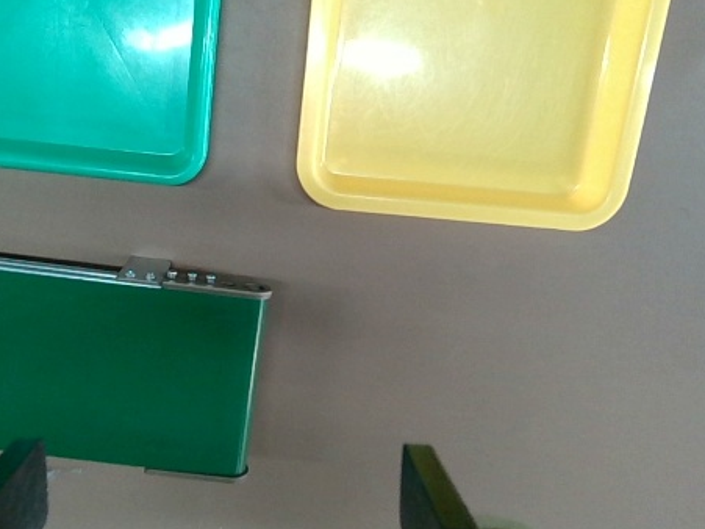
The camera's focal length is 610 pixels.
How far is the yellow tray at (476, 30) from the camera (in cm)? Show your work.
True span ≈ 26.2 cm
Opposite edges: (311, 15), (658, 47)
Span in the image = √((658 − 311)² + (47 − 15)²) = 348 px
Distance = focal length × true span ÷ span in the image = 610 × 26.2 ÷ 348 = 45.9 cm
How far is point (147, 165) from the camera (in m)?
0.482
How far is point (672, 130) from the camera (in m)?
0.494
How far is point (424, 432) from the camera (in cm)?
55.2
